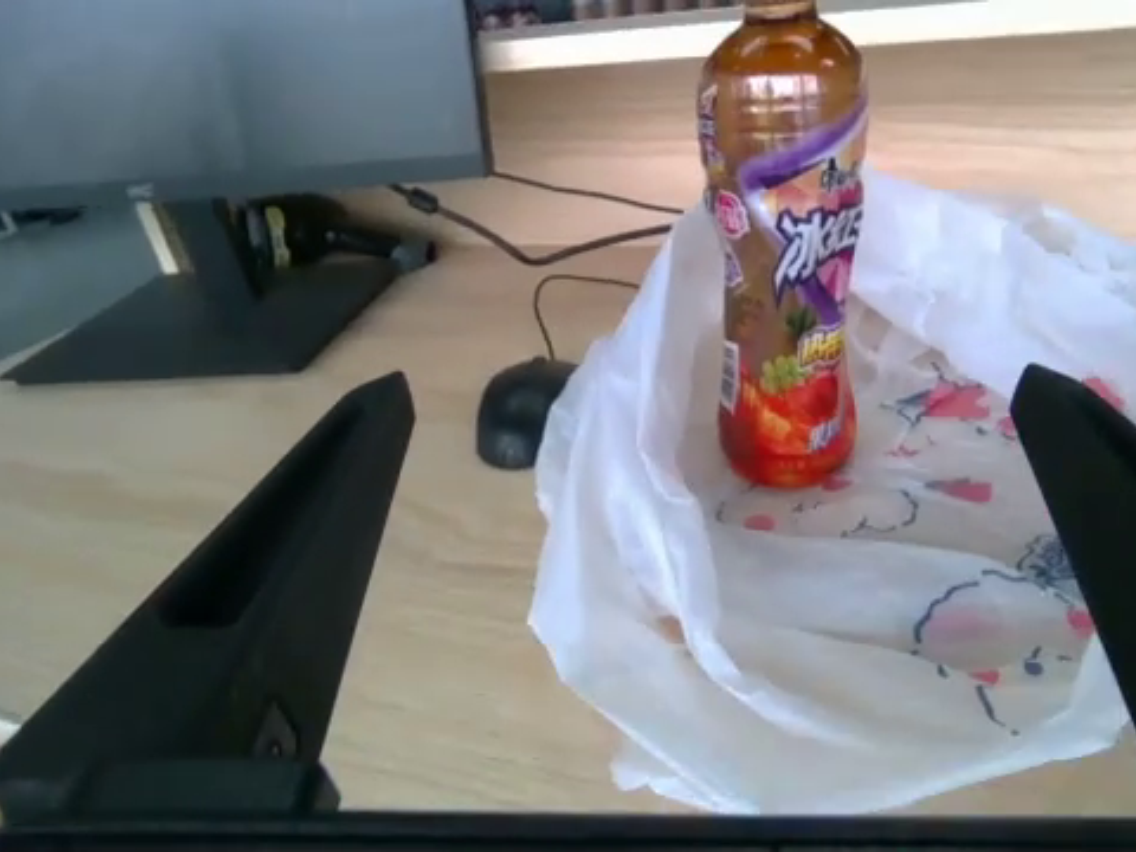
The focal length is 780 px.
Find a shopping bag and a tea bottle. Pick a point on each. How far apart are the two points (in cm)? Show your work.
Shopping bag: pixel (976, 590), depth: about 28.8 cm
Tea bottle: pixel (789, 282), depth: about 30.9 cm
Offset across the image: about 13.5 cm
Depth offset = 30.9 - 28.8 = 2.1 cm
Distance = sqrt(offset across the image^2 + depth offset^2) = sqrt(13.5^2 + 2.1^2) = 13.7 cm
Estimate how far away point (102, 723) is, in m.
0.06
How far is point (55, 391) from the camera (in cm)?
56.0
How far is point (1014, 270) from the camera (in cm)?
41.4
